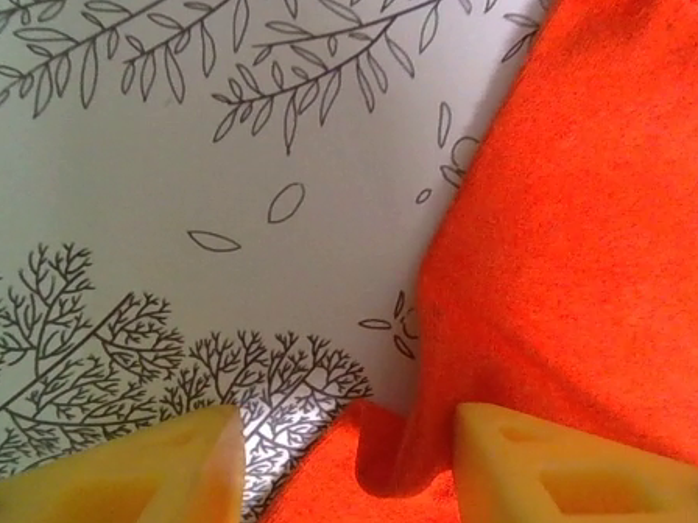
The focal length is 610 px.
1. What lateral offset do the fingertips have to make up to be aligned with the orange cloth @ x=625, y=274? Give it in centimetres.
4.8 cm to the right, more or less.
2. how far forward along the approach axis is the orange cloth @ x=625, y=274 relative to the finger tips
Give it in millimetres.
The orange cloth @ x=625, y=274: 20 mm.
